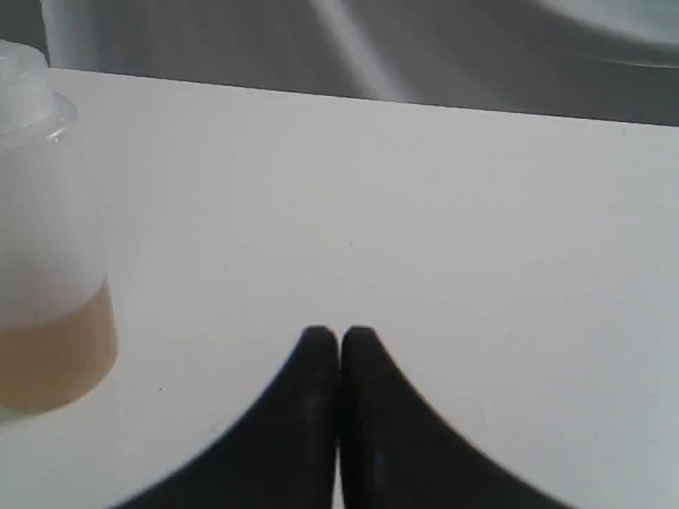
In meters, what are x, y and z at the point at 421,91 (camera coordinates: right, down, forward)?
(0.167, -0.332, 1.298)

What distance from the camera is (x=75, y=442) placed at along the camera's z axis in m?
0.317

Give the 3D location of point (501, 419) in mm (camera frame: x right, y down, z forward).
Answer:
(84, 85, 342)

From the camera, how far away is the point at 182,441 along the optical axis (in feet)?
1.052

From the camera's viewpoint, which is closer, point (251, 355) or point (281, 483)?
point (281, 483)

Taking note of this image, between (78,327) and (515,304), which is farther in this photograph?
(515,304)

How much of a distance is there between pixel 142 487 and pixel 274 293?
0.146m

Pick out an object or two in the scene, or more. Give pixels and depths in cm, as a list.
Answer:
- bottle [15, 233]: 27.2 cm

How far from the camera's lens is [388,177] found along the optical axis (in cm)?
53.9

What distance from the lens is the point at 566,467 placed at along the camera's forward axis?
0.321 meters

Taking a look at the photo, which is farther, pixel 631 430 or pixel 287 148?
pixel 287 148

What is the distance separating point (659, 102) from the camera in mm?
1270

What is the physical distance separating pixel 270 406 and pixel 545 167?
1.728 ft

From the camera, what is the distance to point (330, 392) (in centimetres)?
9.4

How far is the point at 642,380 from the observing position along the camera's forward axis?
370 millimetres

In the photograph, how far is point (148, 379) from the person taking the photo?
13.82 inches

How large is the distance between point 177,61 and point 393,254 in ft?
3.430

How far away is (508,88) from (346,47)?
33.4cm
